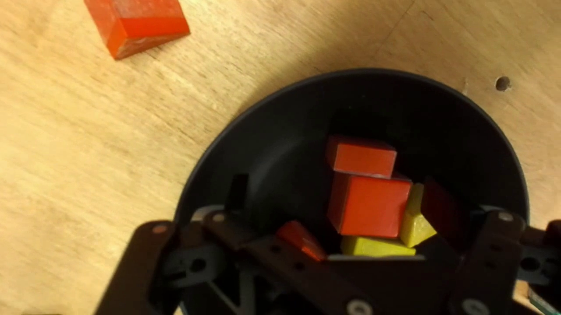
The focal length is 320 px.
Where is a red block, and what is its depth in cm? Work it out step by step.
Pixel: (369, 198)
Edges: (329, 202), (404, 211)
Size in pixels = sqrt((404 - 329)^2 + (211 - 202)^2) = 76 px
True size ≈ 4.3 cm
Distance = focal length * true size / size in pixels = 320 * 4.3 / 76 = 18.1 cm
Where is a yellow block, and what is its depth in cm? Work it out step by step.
Pixel: (357, 246)
Edges: (341, 244), (415, 250)
Size in pixels = sqrt((415 - 341)^2 + (250 - 244)^2) = 74 px
True size ≈ 4.3 cm
Distance = focal length * true size / size in pixels = 320 * 4.3 / 74 = 18.6 cm
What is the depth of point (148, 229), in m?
0.104
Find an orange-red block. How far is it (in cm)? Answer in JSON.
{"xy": [139, 24], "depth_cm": 14.7}
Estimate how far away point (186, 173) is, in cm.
20.1
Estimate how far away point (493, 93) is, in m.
0.207
